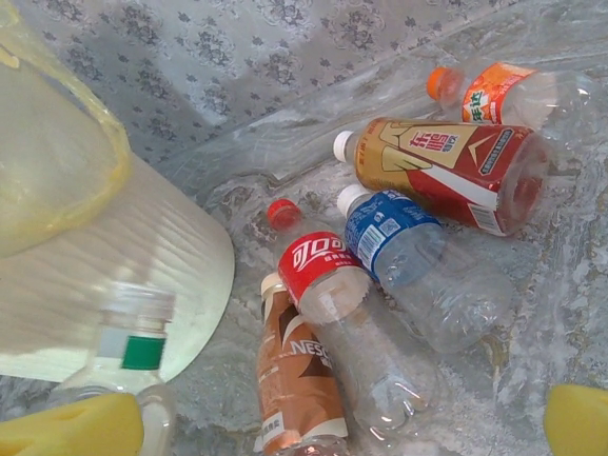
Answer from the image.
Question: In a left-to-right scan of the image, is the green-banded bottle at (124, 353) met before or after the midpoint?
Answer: before

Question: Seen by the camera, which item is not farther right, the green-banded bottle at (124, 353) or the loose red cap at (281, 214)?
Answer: the green-banded bottle

